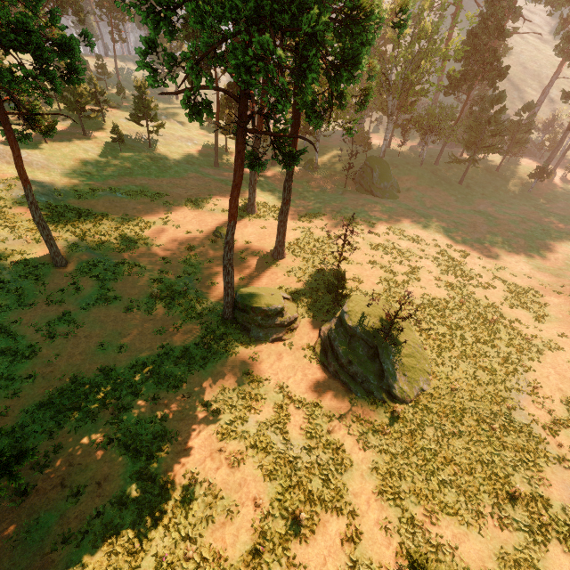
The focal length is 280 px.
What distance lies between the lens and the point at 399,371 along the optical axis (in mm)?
18141

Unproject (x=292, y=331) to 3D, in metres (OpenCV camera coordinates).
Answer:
(0.56, 3.48, 21.20)

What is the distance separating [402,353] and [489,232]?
3147 cm

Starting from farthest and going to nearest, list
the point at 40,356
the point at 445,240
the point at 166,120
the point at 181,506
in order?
the point at 166,120 > the point at 445,240 > the point at 40,356 > the point at 181,506

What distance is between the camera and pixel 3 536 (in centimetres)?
1041

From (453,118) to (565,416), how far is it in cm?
4683

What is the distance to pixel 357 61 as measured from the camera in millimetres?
10117

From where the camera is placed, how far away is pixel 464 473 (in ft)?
48.1

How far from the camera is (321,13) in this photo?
31.1ft

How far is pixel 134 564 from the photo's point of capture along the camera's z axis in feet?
32.8

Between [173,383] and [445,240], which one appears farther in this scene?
[445,240]

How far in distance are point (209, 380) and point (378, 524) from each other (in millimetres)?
10898

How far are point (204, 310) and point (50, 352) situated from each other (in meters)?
9.42

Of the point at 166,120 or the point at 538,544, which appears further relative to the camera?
the point at 166,120

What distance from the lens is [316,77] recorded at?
10.2 m

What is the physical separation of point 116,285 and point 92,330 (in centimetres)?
435

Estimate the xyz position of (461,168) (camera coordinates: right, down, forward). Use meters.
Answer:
(34.33, -22.57, 55.34)

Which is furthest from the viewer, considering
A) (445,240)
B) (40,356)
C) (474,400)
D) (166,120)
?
(166,120)

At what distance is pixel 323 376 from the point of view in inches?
728

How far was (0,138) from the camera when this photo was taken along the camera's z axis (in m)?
33.7

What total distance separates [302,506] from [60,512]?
966 cm

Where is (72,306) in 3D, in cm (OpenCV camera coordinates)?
(-1478, 152, 1983)

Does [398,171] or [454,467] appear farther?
[398,171]
